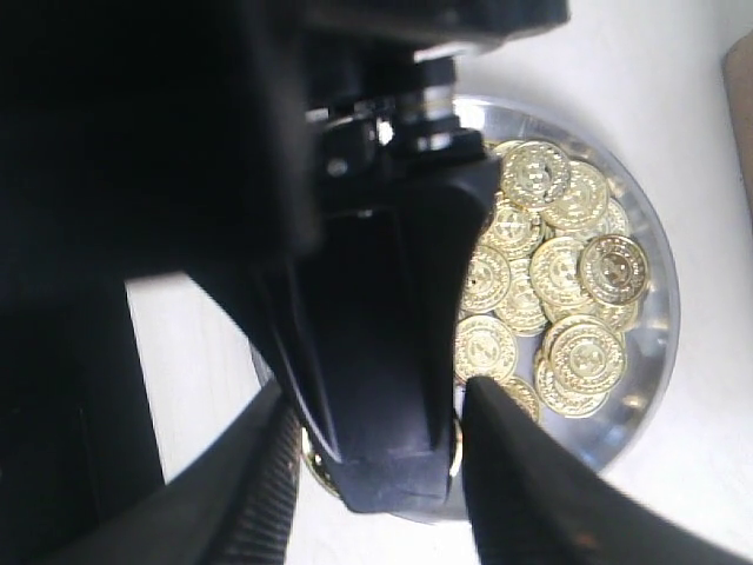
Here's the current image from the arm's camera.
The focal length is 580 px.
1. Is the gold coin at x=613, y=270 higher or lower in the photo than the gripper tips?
The gold coin at x=613, y=270 is higher in the photo.
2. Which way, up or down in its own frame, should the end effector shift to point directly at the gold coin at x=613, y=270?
In the end effector's frame, pointing straight at the gold coin at x=613, y=270 requires the gripper to move down.
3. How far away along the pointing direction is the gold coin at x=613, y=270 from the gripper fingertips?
The remaining forward travel before the fingers are even with the gold coin at x=613, y=270 is 154 millimeters.
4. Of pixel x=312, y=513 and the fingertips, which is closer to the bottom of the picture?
Pixel x=312, y=513 is closer to the bottom edge than the fingertips.
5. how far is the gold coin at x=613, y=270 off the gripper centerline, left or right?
The side-to-side move that centers the gripper on the gold coin at x=613, y=270 is 113 millimeters to the right.
